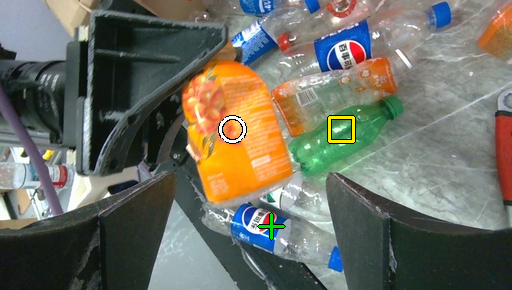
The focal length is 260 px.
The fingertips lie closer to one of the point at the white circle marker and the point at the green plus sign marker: the point at the white circle marker.
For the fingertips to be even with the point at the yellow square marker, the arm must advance 157mm.
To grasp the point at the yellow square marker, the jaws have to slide right.
